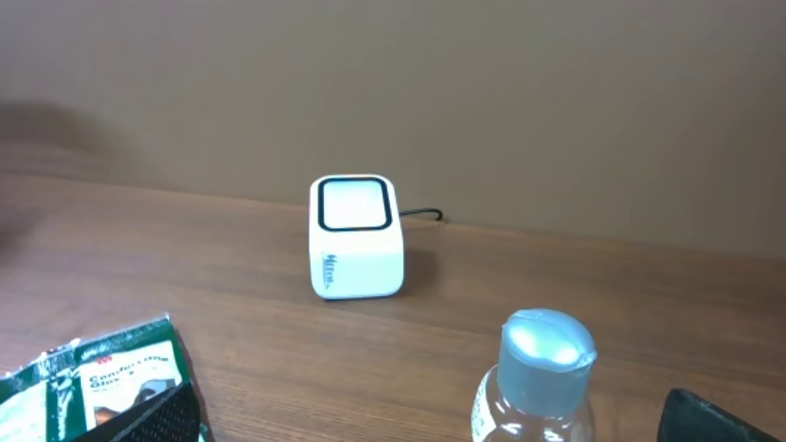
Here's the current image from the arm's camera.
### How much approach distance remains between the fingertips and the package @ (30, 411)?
approx. 16.3 cm

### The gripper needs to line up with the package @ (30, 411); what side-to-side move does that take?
left 26.6 cm

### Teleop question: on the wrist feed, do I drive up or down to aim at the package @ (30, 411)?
down

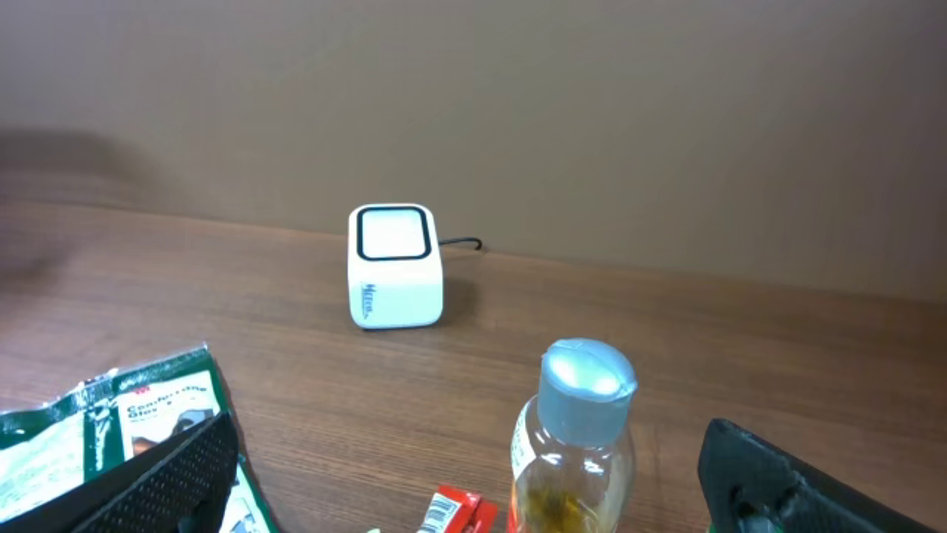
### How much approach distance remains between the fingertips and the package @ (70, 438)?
approx. 16.5 cm

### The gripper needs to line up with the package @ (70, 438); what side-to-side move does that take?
left 26.5 cm

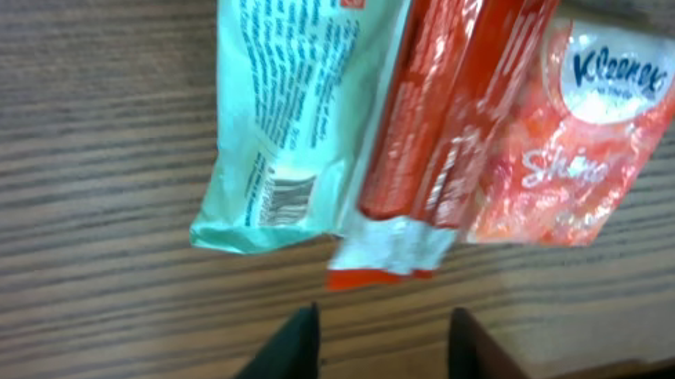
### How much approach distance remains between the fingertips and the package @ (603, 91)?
approx. 4.6 cm

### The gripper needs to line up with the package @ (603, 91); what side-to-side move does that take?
right 5.9 cm

